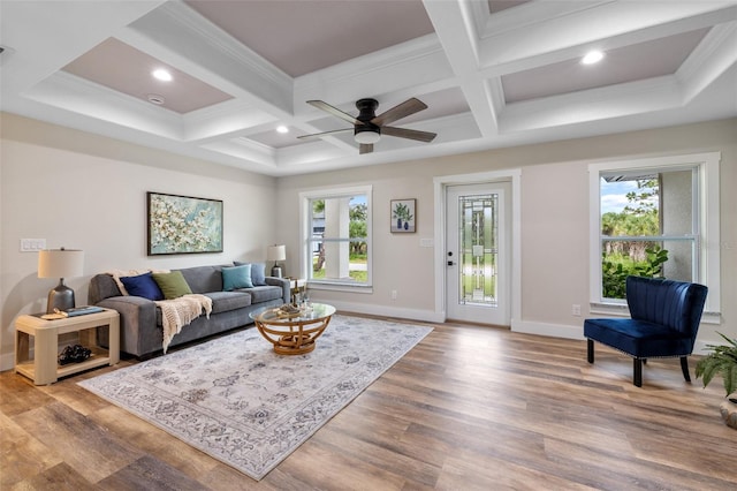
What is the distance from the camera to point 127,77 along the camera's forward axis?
3.01 meters

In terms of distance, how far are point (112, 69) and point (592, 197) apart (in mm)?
5178

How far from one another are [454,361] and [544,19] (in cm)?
295

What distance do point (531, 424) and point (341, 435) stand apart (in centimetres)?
127

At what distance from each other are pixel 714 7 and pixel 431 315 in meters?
4.04

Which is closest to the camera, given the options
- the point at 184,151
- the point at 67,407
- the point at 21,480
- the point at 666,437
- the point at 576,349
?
the point at 21,480

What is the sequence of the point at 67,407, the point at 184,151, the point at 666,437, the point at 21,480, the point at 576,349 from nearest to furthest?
the point at 21,480 < the point at 666,437 < the point at 67,407 < the point at 576,349 < the point at 184,151

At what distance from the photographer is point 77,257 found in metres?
3.16

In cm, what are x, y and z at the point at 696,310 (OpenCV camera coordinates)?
(273, 54, 271)

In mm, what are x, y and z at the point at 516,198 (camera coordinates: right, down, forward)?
(1980, -624, 4348)

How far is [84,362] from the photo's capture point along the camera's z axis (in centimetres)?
311

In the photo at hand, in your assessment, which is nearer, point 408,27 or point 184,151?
point 408,27

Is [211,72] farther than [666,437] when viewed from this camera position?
Yes

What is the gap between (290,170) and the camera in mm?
5621

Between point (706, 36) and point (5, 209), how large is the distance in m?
6.16

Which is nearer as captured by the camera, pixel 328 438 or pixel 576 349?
pixel 328 438

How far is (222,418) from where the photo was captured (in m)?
2.24

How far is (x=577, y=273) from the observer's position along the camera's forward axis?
158 inches

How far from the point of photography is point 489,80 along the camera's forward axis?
294 cm

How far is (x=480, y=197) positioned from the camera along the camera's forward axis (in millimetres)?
4797

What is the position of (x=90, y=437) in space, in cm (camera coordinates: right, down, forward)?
(-175, 121, 205)

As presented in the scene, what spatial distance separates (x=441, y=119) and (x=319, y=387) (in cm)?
337

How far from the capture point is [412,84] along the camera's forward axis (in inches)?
104
